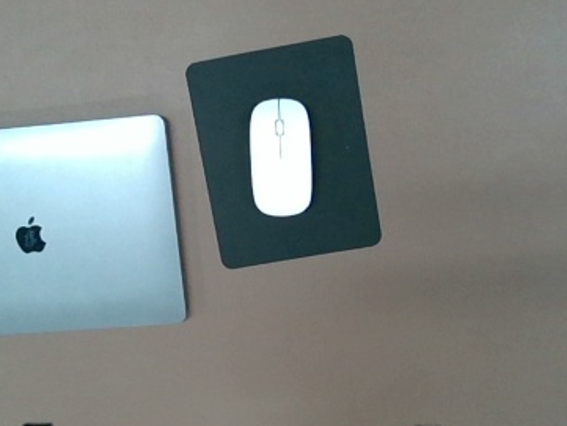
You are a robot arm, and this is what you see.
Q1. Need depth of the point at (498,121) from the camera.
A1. 60.1cm

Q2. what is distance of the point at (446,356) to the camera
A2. 63.4cm

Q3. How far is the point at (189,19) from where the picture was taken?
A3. 59.1cm

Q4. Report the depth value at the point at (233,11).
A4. 59.0cm

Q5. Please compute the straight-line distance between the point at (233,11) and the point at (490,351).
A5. 43.1cm

